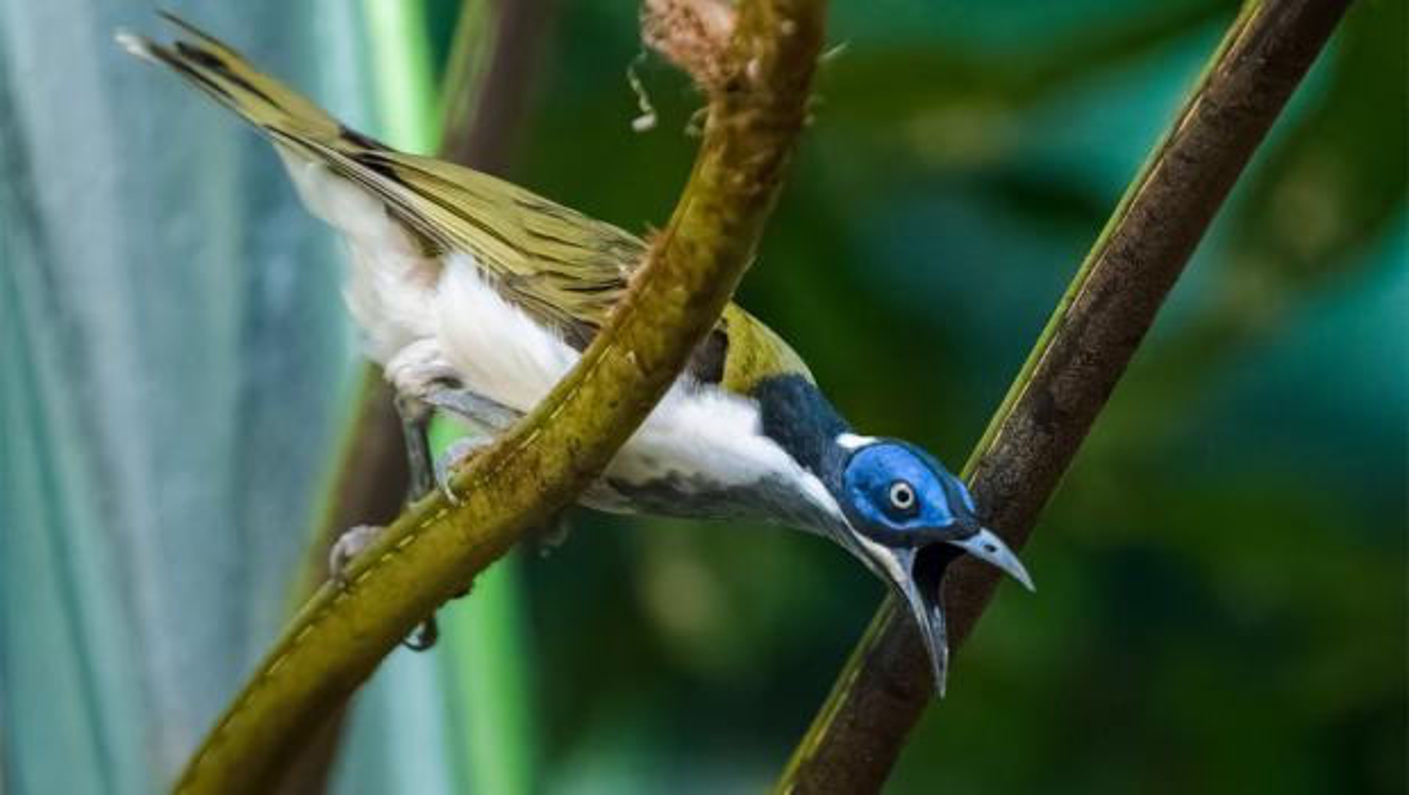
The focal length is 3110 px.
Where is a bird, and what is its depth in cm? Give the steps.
Pixel: (546, 300)
Endpoints: (123, 42), (1030, 587)
Size in the image = sqrt((1030 - 123)^2 + (587 - 42)^2) = 1058 px
True size: about 28.0 cm
Depth = focal length * true size / size in the image = 3110 * 28.0 / 1058 = 82.3 cm
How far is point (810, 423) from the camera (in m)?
0.81
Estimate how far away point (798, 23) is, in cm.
62.9
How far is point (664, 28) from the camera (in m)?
0.65
